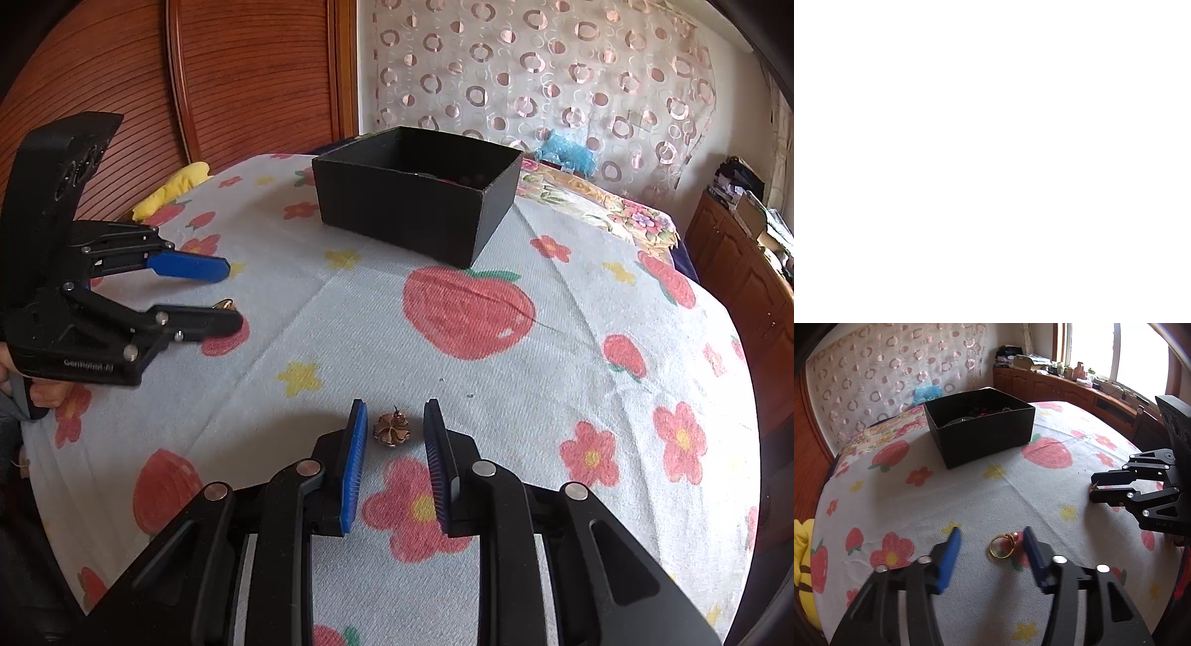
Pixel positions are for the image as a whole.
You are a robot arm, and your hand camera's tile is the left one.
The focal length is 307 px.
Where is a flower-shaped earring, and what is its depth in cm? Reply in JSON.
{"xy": [392, 429], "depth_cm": 12.1}
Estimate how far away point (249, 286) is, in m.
0.185
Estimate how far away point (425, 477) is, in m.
0.113
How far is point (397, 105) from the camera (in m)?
1.721
